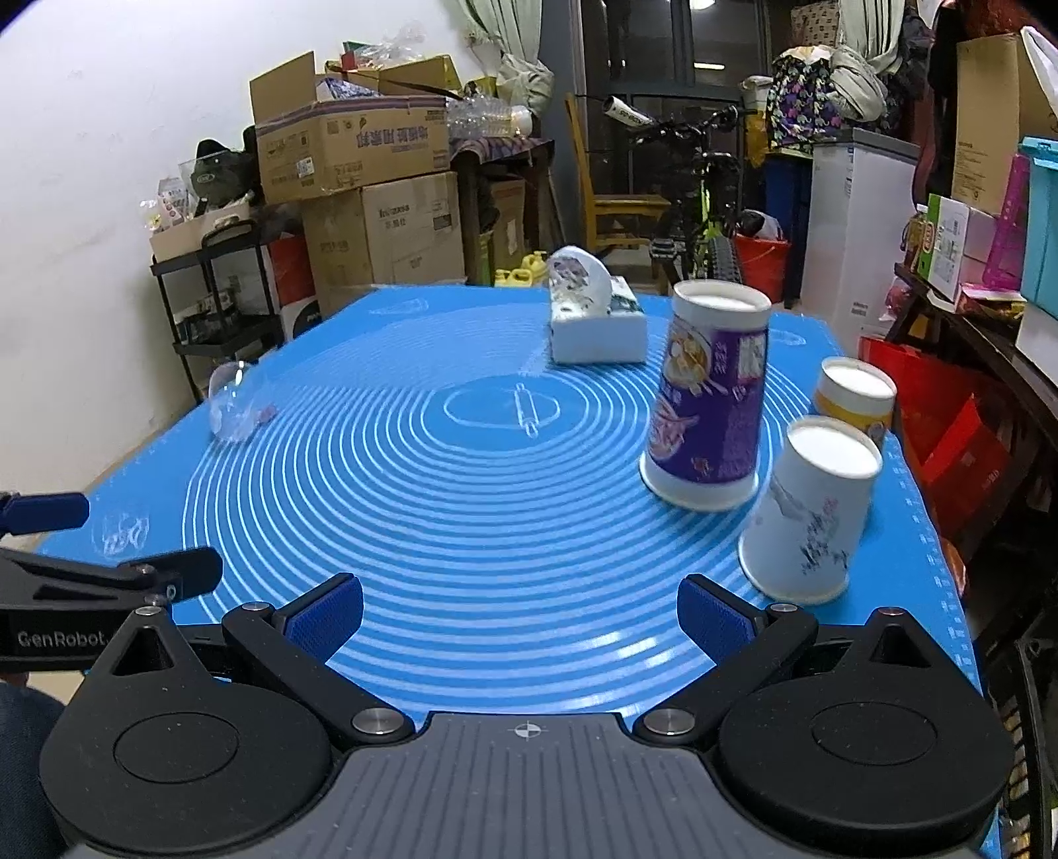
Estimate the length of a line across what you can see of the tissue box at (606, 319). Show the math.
Actual size ≈ 8.7 cm
Edge pixels: (551, 321), (646, 319)
Apparent size = sqrt((646 - 551)^2 + (321 - 319)^2) = 95 px
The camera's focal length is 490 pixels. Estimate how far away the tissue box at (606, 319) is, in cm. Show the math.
Distance from the camera = focal length * actual size / apparent size = 490 * 8.7 / 95 = 44.9 cm
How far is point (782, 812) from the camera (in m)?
0.037
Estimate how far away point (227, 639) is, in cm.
7.6
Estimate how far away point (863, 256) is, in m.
1.118
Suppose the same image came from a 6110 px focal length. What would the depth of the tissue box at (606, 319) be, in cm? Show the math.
Distance from the camera = focal length * actual size / apparent size = 6110 * 8.7 / 95 = 559.5 cm
